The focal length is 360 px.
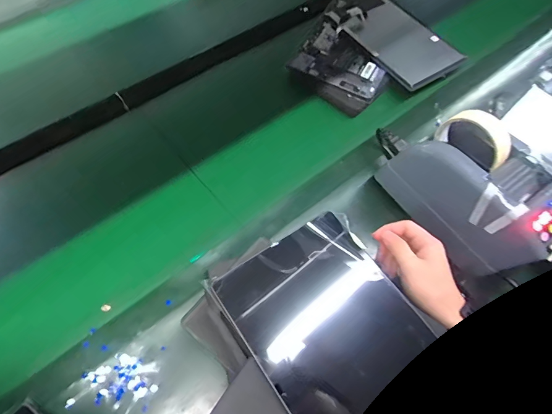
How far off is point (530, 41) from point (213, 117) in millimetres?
915

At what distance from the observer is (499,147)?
1.470ft

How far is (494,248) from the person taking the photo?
0.458m

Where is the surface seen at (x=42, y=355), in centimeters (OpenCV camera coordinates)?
(-35.8, 22.8, 53.1)

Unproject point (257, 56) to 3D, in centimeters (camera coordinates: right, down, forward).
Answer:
(-3.4, -26.8, 64.2)

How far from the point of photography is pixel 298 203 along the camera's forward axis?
1.857 feet

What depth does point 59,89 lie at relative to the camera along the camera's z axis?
84.6cm

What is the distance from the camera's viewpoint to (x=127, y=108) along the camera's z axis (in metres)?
0.609

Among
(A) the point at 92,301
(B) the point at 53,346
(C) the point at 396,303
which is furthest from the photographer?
(A) the point at 92,301

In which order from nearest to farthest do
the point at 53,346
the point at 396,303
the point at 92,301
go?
the point at 396,303 < the point at 53,346 < the point at 92,301

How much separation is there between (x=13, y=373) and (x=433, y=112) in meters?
0.791

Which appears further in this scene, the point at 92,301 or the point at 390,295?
the point at 92,301

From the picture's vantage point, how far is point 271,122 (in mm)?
661

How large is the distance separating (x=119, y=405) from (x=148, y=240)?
12.02 inches

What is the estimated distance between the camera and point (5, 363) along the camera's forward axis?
19.42 inches

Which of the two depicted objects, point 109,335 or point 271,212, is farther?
point 271,212

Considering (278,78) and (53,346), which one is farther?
(278,78)

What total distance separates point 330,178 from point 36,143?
53.6 centimetres

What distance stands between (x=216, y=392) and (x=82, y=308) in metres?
0.307

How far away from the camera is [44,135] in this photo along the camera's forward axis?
64.2 cm

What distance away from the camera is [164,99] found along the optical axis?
63.4 cm

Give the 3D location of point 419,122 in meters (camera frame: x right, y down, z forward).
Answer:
(0.257, -0.152, 0.668)

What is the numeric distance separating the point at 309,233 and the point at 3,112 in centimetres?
75.4
